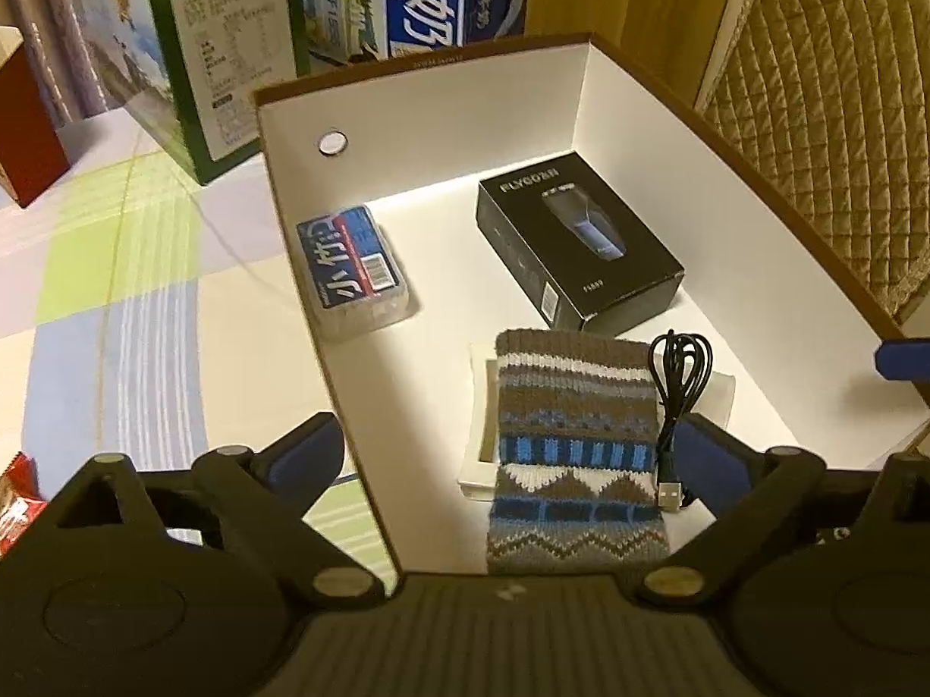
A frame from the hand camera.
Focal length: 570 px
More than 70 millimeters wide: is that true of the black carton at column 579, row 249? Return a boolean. true
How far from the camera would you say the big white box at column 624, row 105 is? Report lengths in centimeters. roughly 38.7 centimeters
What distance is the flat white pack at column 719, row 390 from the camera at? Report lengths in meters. roughly 0.310 meters
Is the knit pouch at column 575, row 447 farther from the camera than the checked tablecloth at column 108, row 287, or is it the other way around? the checked tablecloth
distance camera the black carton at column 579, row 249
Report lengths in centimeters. roughly 34.3 centimeters
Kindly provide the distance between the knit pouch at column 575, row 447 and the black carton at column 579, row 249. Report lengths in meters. roughly 0.131 meters
